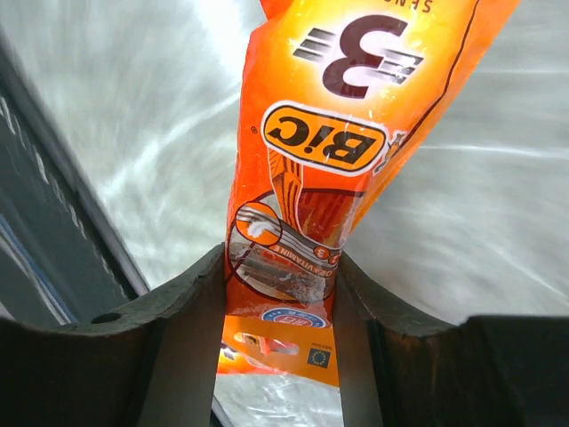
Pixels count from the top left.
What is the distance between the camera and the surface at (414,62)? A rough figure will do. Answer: ~86 mm
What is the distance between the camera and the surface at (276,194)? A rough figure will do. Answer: ~108 mm
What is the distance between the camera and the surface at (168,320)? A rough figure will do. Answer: ~73 mm
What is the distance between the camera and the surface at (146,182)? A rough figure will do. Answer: ~232 mm
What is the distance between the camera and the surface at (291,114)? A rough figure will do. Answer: ~97 mm
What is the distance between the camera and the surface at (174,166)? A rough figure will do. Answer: ~224 mm
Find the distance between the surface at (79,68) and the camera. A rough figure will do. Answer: ~210 mm
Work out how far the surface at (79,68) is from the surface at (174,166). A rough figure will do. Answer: ~81 mm
